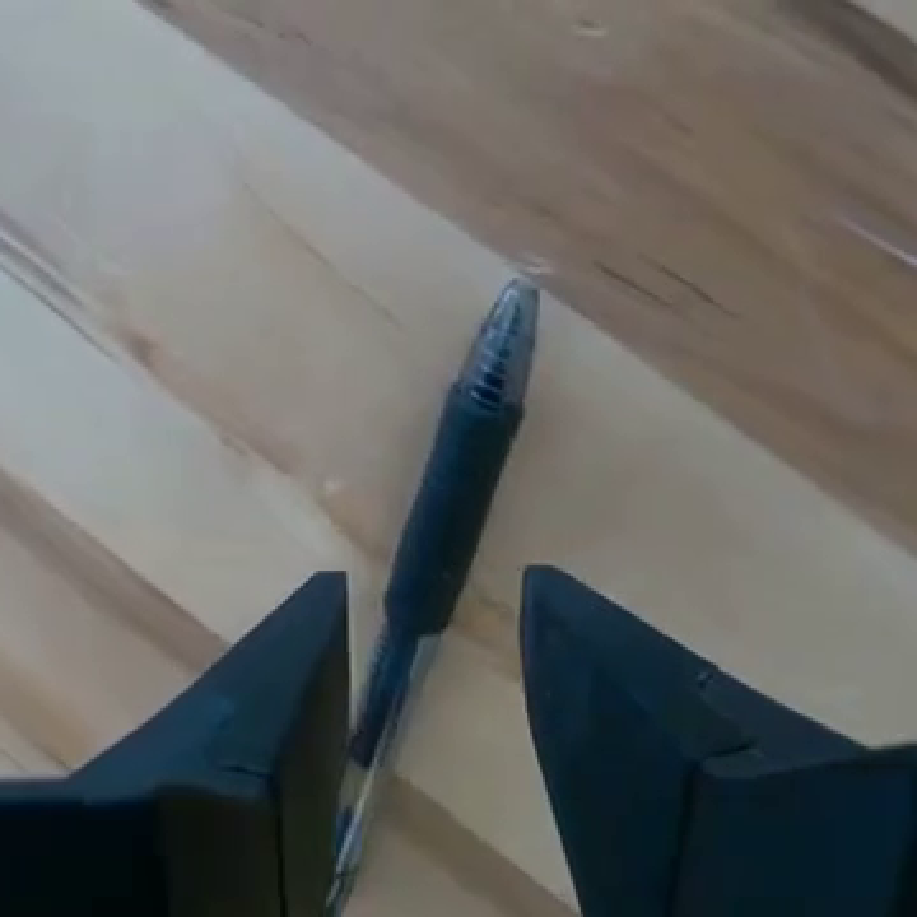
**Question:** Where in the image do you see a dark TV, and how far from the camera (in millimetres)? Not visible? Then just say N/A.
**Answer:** N/A

**Question:** Where in the image do you see a black pen, and how far from the camera (in millimetres)? Not visible? Then just say N/A.
**Answer:** (444, 520), 123mm

